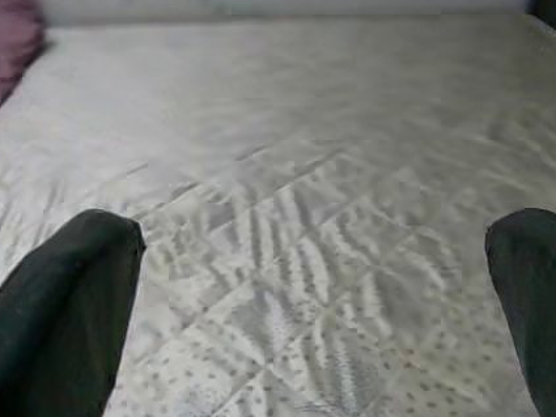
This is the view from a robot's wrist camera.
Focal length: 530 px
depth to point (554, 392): 3.3 inches.
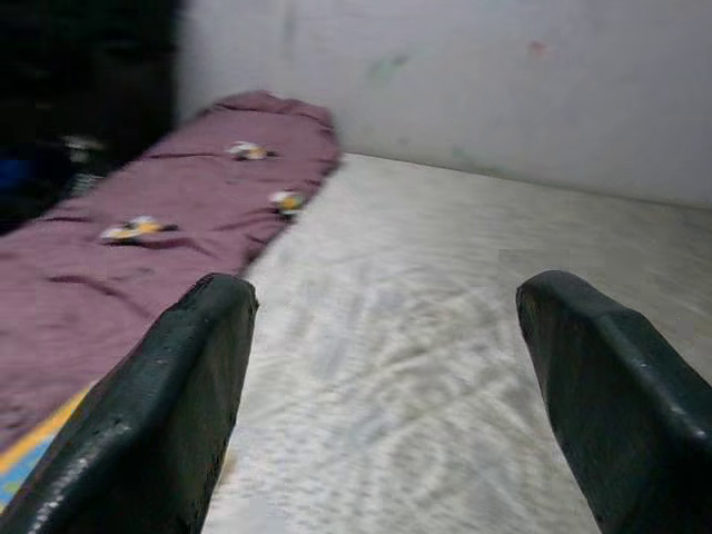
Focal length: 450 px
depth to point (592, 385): 2.9 inches.
